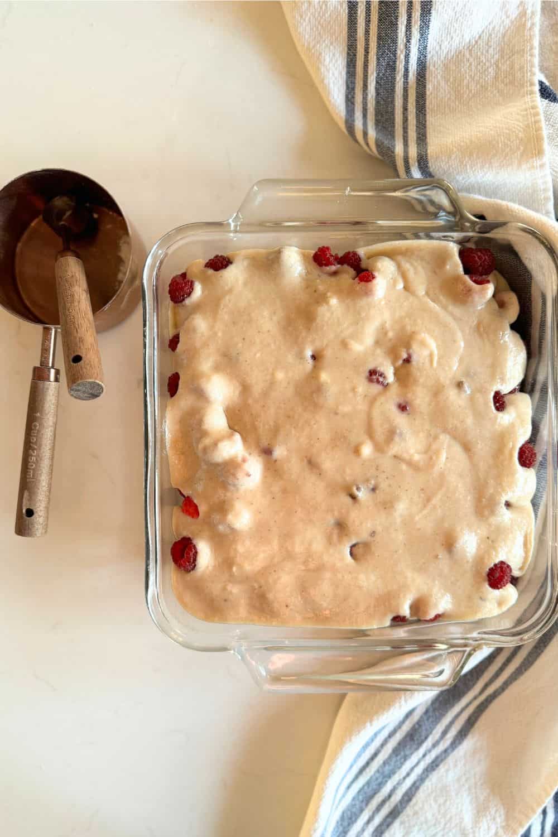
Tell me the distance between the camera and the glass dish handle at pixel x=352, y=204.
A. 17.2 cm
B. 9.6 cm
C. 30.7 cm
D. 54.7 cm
D
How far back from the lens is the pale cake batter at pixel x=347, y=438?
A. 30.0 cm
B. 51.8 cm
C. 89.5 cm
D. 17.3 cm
B
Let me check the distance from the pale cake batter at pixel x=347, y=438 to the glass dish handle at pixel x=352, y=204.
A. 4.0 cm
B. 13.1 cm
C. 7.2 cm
B
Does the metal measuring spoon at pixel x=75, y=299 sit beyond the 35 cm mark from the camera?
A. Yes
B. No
A
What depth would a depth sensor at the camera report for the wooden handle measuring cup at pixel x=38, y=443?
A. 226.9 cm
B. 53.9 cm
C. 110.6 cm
B
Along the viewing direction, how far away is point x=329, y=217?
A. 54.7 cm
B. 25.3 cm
A
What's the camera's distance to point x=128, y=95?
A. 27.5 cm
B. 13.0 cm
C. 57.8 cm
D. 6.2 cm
C
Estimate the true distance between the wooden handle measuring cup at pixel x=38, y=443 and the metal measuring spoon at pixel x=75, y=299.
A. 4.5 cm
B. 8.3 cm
B
